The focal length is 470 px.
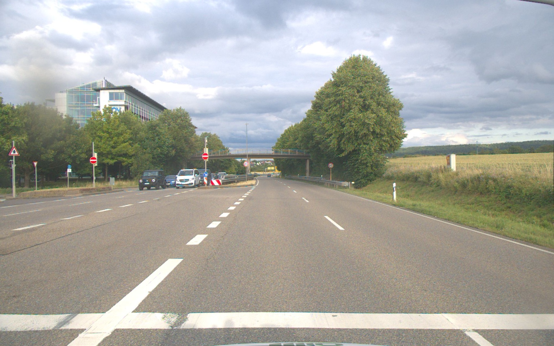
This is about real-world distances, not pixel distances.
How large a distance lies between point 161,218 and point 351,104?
3425 centimetres

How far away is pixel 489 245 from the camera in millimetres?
9991

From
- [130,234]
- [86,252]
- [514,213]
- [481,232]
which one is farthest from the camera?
[514,213]

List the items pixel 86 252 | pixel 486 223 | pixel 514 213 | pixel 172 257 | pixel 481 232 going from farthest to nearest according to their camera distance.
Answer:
1. pixel 514 213
2. pixel 486 223
3. pixel 481 232
4. pixel 86 252
5. pixel 172 257

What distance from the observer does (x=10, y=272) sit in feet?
23.5

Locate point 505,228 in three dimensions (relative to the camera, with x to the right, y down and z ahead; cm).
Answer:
(606, 152, 1263)

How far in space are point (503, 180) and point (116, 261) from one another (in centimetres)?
1901

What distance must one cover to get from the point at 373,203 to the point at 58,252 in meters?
17.5

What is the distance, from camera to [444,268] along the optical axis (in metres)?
7.63

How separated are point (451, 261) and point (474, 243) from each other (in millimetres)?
2539

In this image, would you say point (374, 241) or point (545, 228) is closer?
point (374, 241)

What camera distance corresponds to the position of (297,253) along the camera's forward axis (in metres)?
8.76

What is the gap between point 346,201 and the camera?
2526 cm

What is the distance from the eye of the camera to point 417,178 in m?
34.7

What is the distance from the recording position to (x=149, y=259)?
819 centimetres

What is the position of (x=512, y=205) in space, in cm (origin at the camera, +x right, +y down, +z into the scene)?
(968, 141, 1951)

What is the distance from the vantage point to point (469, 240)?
10820 millimetres

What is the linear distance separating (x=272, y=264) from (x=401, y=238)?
4.36 metres

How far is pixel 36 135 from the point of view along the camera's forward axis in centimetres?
5512

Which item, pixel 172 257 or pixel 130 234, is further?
pixel 130 234

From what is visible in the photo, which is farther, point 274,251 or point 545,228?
point 545,228

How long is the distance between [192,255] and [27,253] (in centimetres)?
320

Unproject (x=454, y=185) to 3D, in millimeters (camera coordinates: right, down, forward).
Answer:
(9899, 832, 26676)
